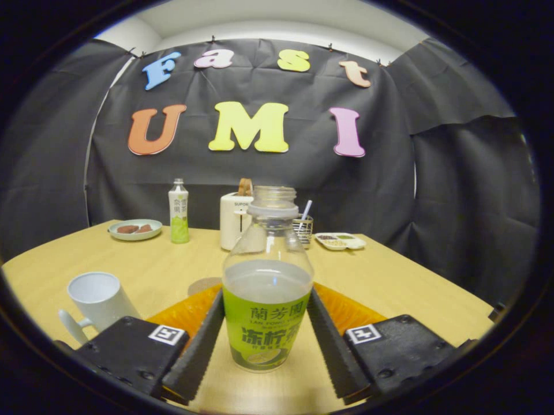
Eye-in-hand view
Checking: how far is the divided white dish at pixel 340,241 from the white appliance at pixel 234,222? Use millimeters. Around 349 millimetres, point to point.
Checking: how far is the plate at pixel 135,229 from the wooden table at pixel 401,282? Use millimeters. Around 798 millimetres, point to point.
Checking: how far is the spot at 161,146 from the spot at 277,175? Use millimeters. Around 553 millimetres, point to point.
Checking: how far is the spot at 340,100 from the spot at 224,98? Use millimeters. Around 582 millimetres, point to point.
Checking: how far is the spot at 190,313 from the spot at 136,230? Use millimeters. Around 614 millimetres, point to point.
camera to the spot at 277,175 distance pls
Use millimeters. The camera is 758 millimetres from the spot at 277,175.
Estimate the camera's range to the wooden table at pixel 401,282. Use millimeters. Estimated at 303 millimetres.
